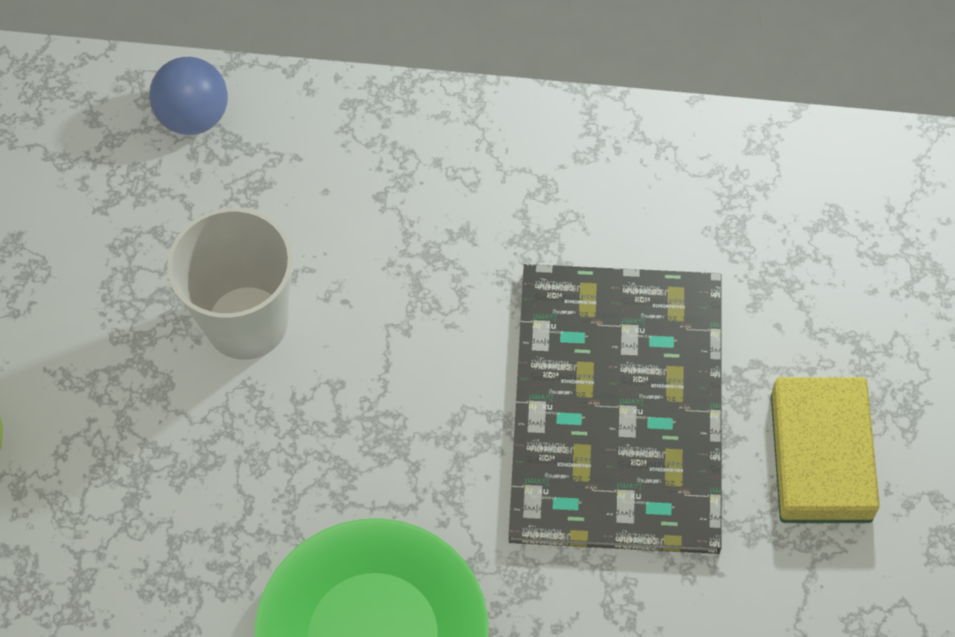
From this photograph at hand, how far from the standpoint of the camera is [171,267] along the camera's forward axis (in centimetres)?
120.7

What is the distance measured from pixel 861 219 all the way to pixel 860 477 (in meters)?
0.212

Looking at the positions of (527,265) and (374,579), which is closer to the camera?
(374,579)

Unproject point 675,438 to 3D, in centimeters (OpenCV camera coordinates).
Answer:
(13.2, 8.0, 123.1)

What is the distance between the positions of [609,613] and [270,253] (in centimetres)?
33.1

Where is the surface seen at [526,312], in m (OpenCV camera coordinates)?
(0.034, -0.004, 1.275)

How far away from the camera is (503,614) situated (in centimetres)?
119.1

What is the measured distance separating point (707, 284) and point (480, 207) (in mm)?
174

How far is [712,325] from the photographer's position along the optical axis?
1269 mm

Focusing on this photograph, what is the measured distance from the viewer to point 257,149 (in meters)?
1.352

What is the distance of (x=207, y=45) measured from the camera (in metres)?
2.367

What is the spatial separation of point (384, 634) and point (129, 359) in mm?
268

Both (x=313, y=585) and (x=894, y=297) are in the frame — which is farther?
(x=894, y=297)

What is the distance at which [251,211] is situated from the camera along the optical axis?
4.021ft

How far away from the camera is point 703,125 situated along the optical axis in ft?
4.450

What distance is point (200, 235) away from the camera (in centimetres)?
123.3

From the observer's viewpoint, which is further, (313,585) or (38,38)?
(38,38)

